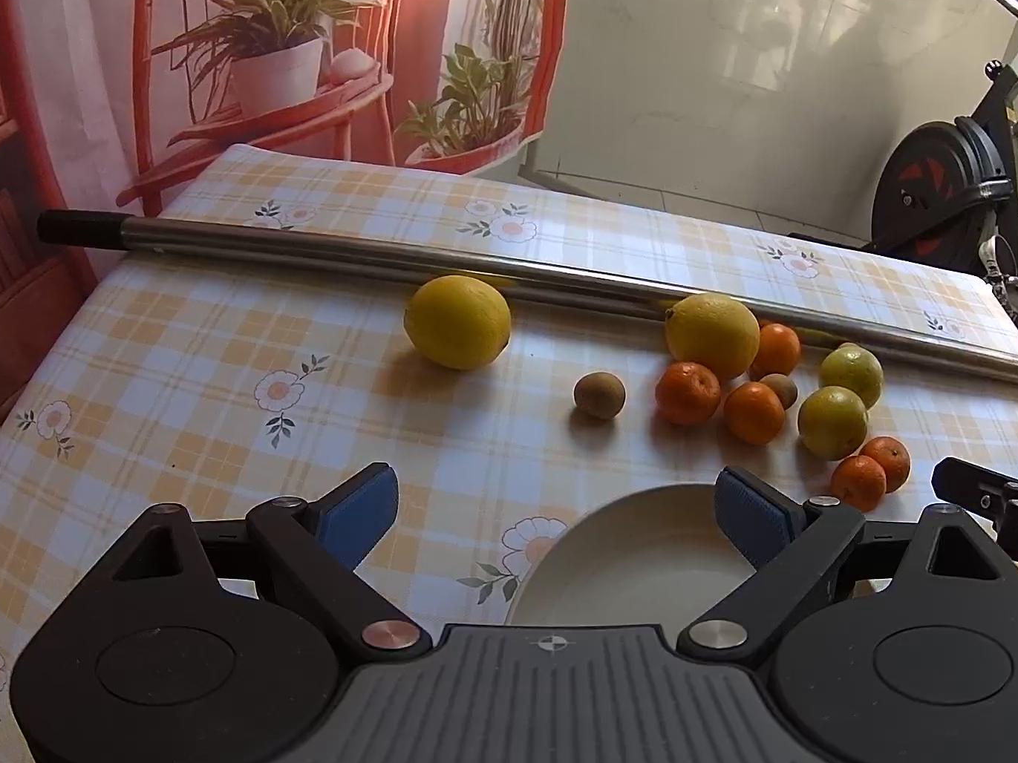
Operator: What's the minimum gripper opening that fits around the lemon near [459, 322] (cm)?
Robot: 6.0 cm.
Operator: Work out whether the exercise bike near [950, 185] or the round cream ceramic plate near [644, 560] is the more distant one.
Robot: The exercise bike.
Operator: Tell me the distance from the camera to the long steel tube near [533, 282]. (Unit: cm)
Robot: 36.9 cm.
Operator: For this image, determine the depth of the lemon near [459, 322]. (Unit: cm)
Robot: 30.1 cm.
